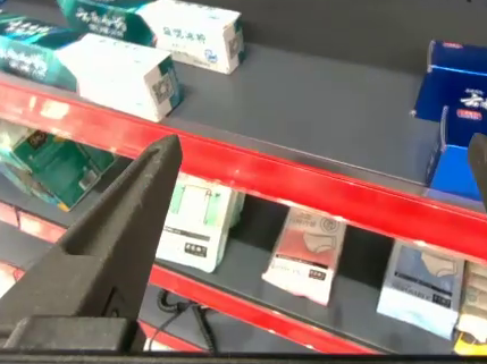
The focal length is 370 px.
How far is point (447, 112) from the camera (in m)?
0.233
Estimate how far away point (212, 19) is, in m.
0.330
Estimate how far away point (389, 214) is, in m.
0.266
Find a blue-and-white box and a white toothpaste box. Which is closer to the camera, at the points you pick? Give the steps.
Blue-and-white box: at (485, 81), depth ≈ 26.4 cm
White toothpaste box: at (425, 273), depth ≈ 58.7 cm
Depths: 26.4 < 58.7
Closer to the camera: blue-and-white box
